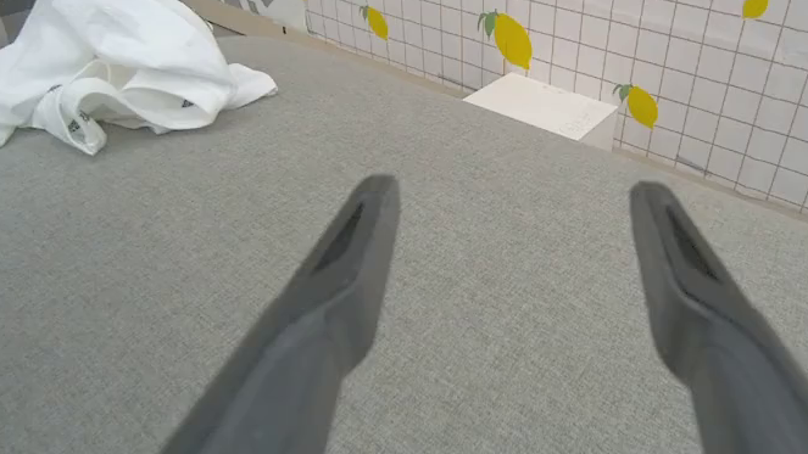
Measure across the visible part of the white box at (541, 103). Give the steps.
Real size: about 22.9 cm
Edges: (487, 85), (612, 127)
Size in pixels = sqrt((612 - 487)^2 + (127 - 85)^2) = 132 px
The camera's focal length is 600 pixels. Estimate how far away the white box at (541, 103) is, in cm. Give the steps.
Depth = focal length * real size / size in pixels = 600 * 22.9 / 132 = 104.1 cm
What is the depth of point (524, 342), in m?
0.288
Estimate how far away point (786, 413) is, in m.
0.063
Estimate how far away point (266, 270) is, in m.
0.325
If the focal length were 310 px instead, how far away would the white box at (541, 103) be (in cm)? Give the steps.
Depth = focal length * real size / size in pixels = 310 * 22.9 / 132 = 53.8 cm
